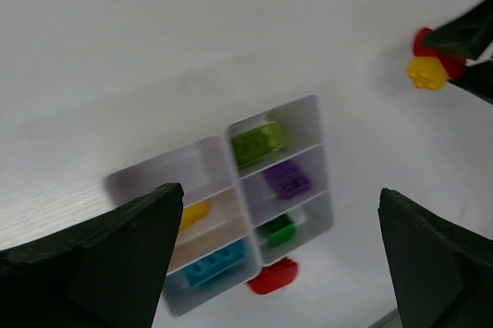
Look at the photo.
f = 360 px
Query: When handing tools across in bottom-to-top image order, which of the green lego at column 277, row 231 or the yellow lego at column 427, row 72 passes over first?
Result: the green lego
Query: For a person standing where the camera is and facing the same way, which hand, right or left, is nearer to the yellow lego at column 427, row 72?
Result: right
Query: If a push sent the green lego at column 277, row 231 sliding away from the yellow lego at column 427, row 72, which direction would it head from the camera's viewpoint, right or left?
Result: left
